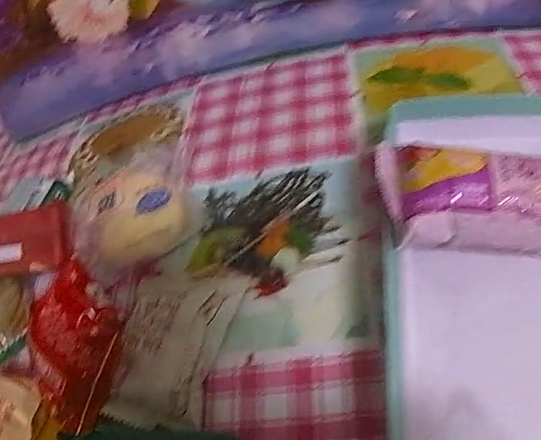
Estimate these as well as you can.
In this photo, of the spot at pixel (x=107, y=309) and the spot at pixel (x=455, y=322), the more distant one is the spot at pixel (x=107, y=309).
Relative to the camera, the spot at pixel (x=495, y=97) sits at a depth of 0.231 metres.
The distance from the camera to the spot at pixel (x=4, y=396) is 0.205 metres.
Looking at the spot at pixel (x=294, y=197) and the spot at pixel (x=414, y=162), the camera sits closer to the spot at pixel (x=414, y=162).
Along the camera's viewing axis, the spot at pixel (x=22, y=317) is 0.265 metres out.
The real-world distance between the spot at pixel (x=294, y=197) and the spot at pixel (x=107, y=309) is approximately 0.120 metres.
